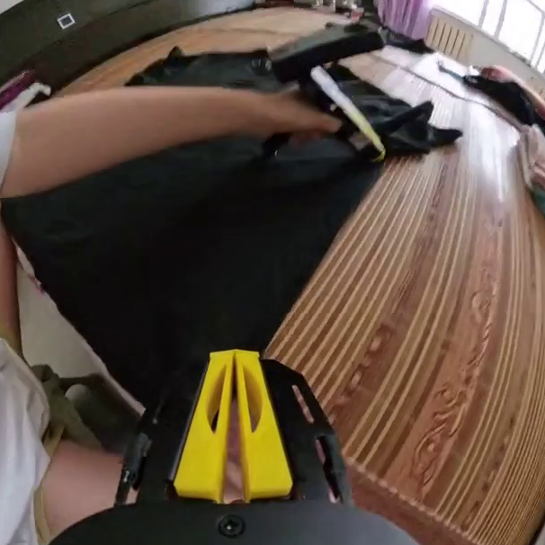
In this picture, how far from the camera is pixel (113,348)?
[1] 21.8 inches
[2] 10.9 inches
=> [2]
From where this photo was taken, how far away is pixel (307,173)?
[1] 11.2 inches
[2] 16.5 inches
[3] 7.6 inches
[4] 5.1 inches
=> [2]
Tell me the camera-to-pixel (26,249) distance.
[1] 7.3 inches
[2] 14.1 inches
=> [2]
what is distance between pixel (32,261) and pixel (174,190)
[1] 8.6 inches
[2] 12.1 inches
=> [2]
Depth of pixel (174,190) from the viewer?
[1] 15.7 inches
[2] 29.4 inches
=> [1]
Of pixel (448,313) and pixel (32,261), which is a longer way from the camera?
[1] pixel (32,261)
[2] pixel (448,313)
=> [1]
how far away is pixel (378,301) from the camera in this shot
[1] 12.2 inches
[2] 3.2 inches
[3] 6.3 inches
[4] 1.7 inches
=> [1]
